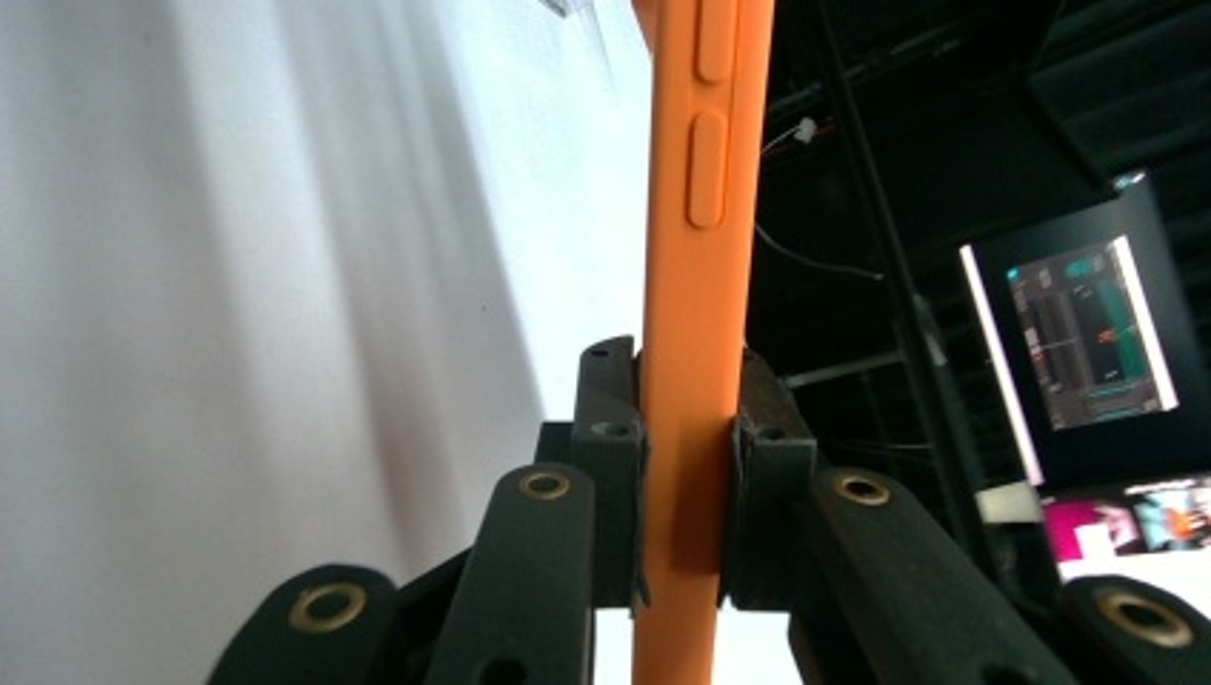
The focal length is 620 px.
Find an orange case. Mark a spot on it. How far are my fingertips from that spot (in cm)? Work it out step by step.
Where the fingertips would meet: pixel (654, 378), depth ≈ 11.2 cm
Orange case: pixel (712, 32), depth ≈ 7.0 cm
Forward = object depth - fingertip depth = 7.0 - 11.2 = -4.2 cm
Right of the fingertips ≈ 0.3 cm
Down from the fingertips ≈ -4.1 cm
Straight-line distance = sqrt(forward^2 + right^2 + down^2) = sqrt((-4.2)^2 + 0.3^2 + (-4.1)^2) = 5.9 cm
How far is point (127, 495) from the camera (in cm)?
10.7
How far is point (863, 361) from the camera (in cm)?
152.8
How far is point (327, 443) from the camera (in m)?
0.142
